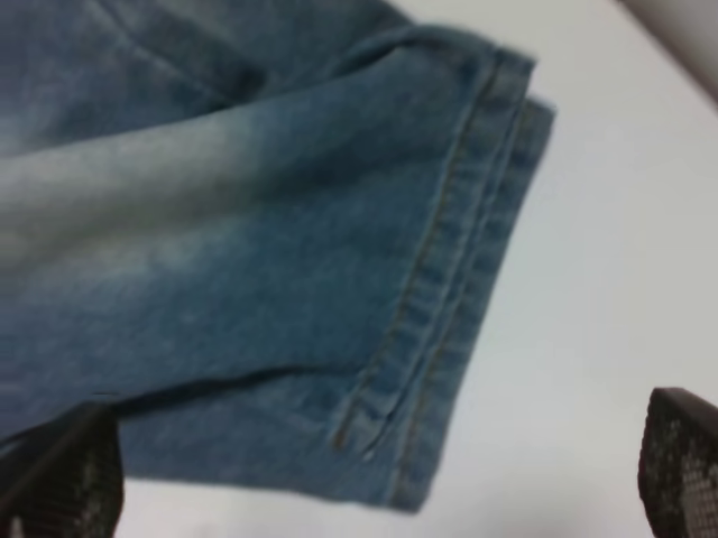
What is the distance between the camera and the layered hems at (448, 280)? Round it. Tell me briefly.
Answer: Estimated at 29 centimetres.
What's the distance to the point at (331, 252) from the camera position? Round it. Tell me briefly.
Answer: Looks like 27 centimetres.
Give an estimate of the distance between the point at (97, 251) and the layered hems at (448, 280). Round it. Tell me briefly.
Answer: Around 14 centimetres.
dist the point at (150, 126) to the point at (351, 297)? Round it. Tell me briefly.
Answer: It comes to 10 centimetres.
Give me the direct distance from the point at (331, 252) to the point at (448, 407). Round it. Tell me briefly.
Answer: Approximately 8 centimetres.
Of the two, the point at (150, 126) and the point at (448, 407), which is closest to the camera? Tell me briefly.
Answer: The nearer one is the point at (150, 126).
